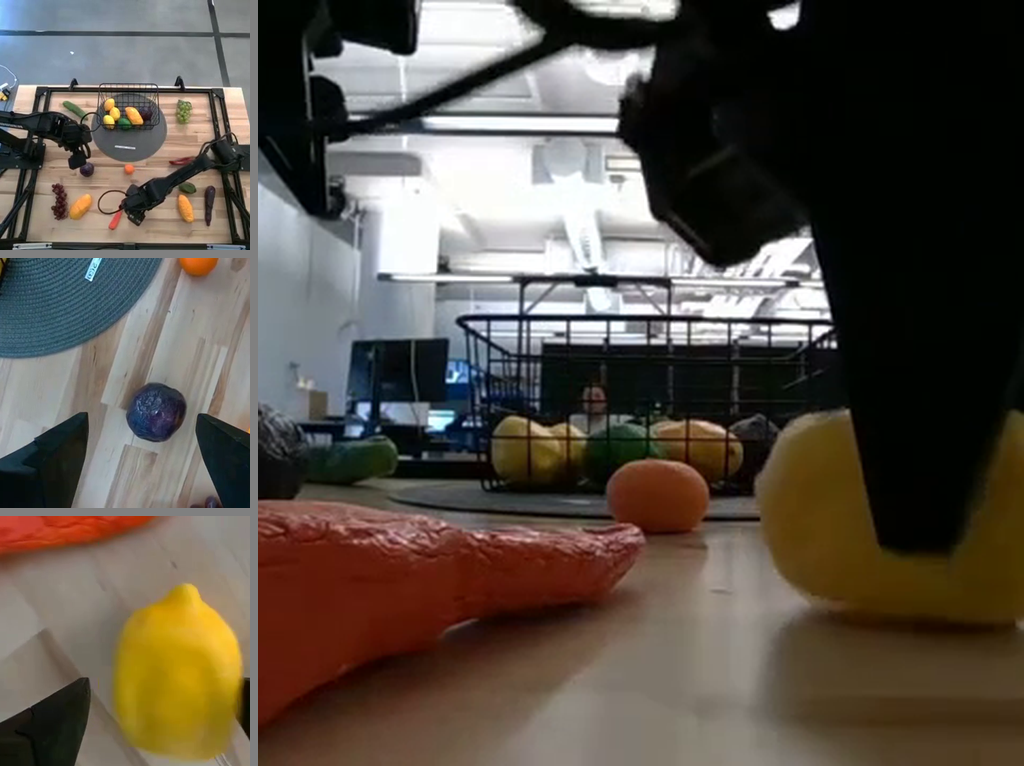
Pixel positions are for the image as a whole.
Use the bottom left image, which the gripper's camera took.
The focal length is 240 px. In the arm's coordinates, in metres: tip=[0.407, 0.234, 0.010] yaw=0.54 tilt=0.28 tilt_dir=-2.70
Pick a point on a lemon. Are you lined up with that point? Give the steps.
Lemon: pixel (177, 672)
Spot straight below the gripper: (161, 685)
Offset right in the picture ≈ 0.009 m
Offset up in the picture ≈ 0.012 m
Picture right, in the arm's axes = (cos(yaw), sin(yaw)) = (cos(0.54), sin(0.54)) = (0.858, 0.514)
Picture up, in the arm's axes = (-sin(yaw), cos(yaw)) = (-0.514, 0.858)
Move = offset right × picture right + offset up × picture up = 0.009 × (0.858, 0.514) + 0.012 × (-0.514, 0.858) = (0.002, 0.015) m
New position = tip + move = (0.407, 0.234) + (0.002, 0.015) = (0.409, 0.249) m
Length of the move = √(0.002² + 0.015²) = 0.015 m
Lined up (within 0.02 m)? 0.015 < 0.02, so yes
